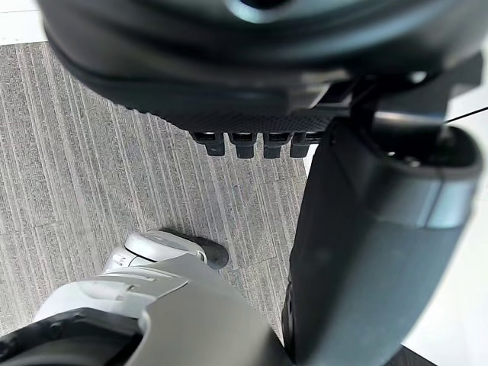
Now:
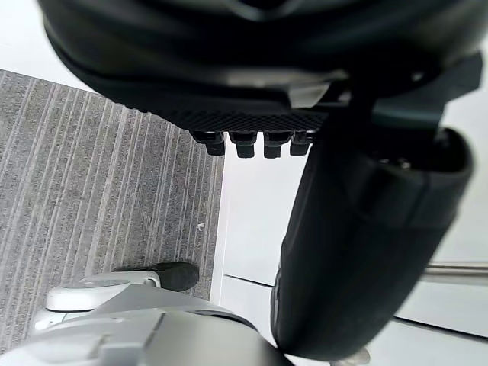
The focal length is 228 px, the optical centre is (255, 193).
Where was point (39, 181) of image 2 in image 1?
[151, 133]
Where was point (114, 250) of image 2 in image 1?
[229, 172]
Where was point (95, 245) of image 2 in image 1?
[214, 171]
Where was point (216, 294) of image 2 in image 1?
hidden
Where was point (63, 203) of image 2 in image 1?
[177, 145]
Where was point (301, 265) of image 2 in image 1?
on the gripper
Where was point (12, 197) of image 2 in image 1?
[138, 152]
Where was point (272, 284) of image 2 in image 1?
hidden
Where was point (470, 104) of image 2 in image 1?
out of view
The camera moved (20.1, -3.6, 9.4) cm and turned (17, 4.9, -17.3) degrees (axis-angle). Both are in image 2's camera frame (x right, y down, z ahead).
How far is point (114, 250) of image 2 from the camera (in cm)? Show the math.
In image 1: (229, 172)
Lens distortion: small
With the camera's turn undone = (229, 172) rotated by (-17, -4.9, 17.3) degrees = (206, 229)
Parallax in x = 206 - 114 = 92 px
Pixels from centre = 206 - 255 = -49 px
Depth = (focal length * move right - pixels from centre * move ahead) / parallax = (228 * 20.1 - (-49) * 9.4) / 92 = (4582.8 - (-460.6)) / 92 = 5043.4 / 92 = 54.8 cm
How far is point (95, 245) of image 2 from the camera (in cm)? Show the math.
In image 1: (214, 171)
Lens distortion: small
With the camera's turn undone = (214, 171) rotated by (-17, -4.9, 17.3) degrees = (192, 224)
Parallax in x = 192 - 95 = 97 px
Pixels from centre = 192 - 255 = -63 px
Depth = (focal length * move right - pixels from centre * move ahead) / parallax = (228 * 20.1 - (-63) * 9.4) / 97 = (4582.8 - (-592.2)) / 97 = 5175 / 97 = 53.4 cm
